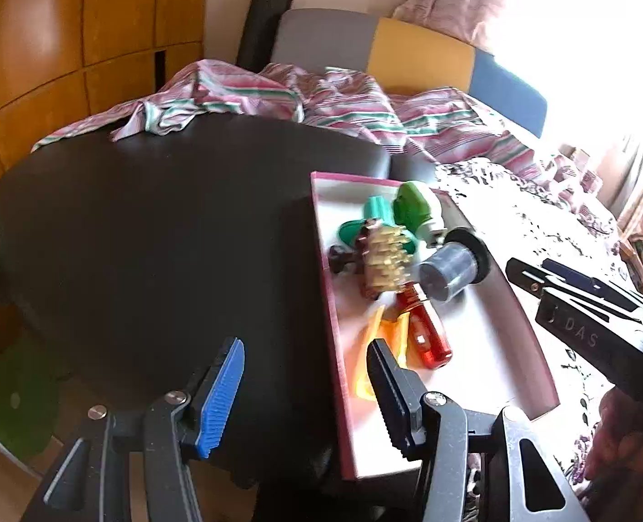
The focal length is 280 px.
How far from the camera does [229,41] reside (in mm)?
991

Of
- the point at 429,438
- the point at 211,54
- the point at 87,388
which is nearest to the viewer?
the point at 429,438

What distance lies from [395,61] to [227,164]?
81.0cm

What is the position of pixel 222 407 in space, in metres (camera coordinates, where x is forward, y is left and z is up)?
(0.080, 0.033, -0.049)

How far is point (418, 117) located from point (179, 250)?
70.8 centimetres

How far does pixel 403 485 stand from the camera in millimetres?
130

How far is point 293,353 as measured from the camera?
190 mm

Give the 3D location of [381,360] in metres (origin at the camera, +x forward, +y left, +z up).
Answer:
(0.100, -0.023, -0.037)

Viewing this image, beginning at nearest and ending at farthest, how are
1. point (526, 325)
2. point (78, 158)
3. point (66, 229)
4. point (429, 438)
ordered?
point (429, 438) < point (526, 325) < point (66, 229) < point (78, 158)

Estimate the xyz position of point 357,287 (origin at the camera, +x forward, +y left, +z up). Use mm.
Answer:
(235, -30, -22)

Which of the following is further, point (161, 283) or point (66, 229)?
point (66, 229)

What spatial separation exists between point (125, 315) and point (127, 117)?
0.557 m

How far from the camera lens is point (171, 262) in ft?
0.749

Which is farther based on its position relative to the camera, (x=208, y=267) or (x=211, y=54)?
(x=211, y=54)

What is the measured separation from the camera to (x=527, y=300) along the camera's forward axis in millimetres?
249

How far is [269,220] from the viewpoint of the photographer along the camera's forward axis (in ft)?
0.950

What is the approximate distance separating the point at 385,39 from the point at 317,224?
0.945m

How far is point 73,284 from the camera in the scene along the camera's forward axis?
0.186m

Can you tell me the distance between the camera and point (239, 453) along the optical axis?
0.440 feet

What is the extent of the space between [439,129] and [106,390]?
85.1 centimetres

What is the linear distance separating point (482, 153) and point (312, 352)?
702mm

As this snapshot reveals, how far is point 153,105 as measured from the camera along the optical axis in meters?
0.418

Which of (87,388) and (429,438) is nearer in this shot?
(429,438)
